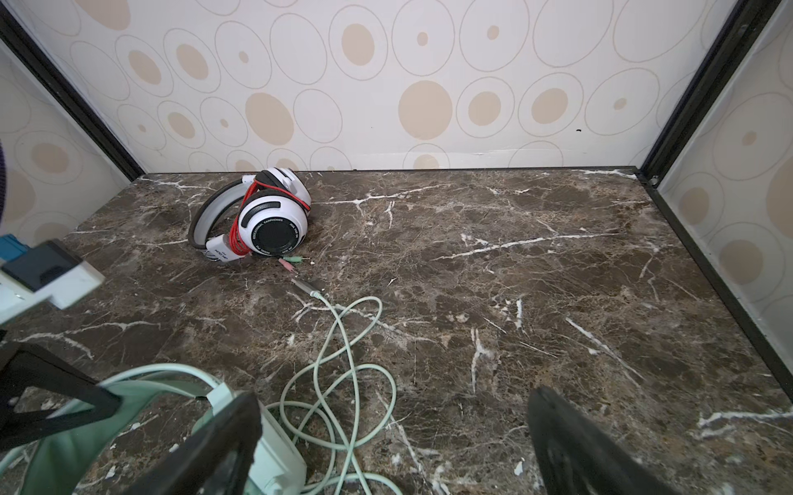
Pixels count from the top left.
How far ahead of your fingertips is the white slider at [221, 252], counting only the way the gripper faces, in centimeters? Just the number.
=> 32.4
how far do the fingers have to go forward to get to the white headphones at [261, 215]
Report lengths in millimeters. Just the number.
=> 311
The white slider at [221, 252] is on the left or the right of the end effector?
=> left
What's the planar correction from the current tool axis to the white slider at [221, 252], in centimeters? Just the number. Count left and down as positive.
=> [26.8, 11.9]
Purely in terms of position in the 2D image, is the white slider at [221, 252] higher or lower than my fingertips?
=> higher
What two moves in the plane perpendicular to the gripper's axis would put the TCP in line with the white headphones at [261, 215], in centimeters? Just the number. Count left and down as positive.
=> [18.8, 5.7]
